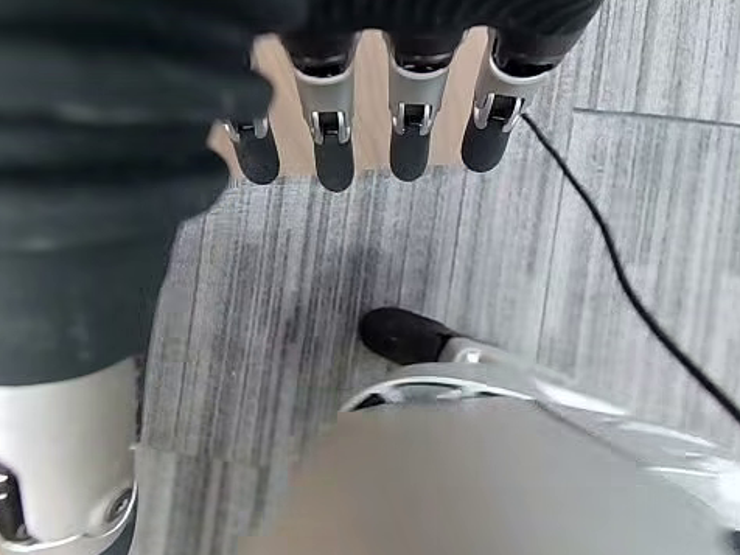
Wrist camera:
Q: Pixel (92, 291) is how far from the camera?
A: 5.7 cm
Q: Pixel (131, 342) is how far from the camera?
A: 6.7 cm
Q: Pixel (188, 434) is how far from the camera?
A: 54.2 cm
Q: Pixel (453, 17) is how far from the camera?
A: 8.5 cm
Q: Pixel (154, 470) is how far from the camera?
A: 54.0 cm
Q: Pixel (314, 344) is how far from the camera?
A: 54.9 cm
